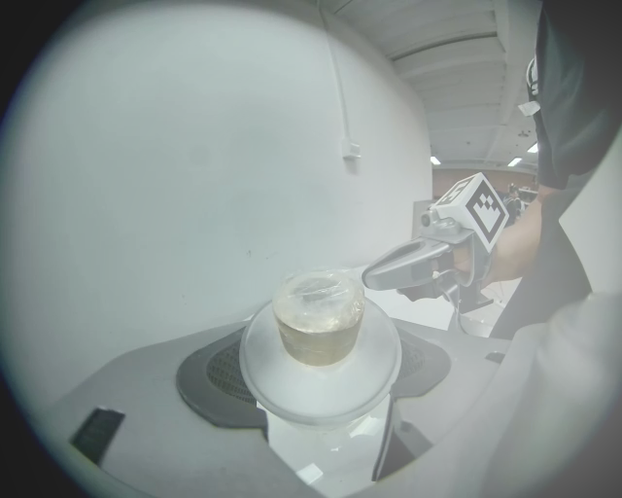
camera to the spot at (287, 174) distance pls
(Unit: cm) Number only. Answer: 48.2
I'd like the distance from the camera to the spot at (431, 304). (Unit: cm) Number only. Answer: 41.2
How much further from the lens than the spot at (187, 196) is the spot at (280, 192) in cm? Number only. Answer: 16.5
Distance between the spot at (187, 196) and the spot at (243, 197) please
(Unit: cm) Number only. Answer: 16.4
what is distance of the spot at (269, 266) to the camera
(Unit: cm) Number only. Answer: 51.4
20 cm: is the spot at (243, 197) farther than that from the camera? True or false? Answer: True.
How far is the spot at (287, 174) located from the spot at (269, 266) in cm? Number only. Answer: 33.3
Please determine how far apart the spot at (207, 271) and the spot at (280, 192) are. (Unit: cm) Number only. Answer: 35.1
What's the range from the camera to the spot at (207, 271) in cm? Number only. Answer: 38.8
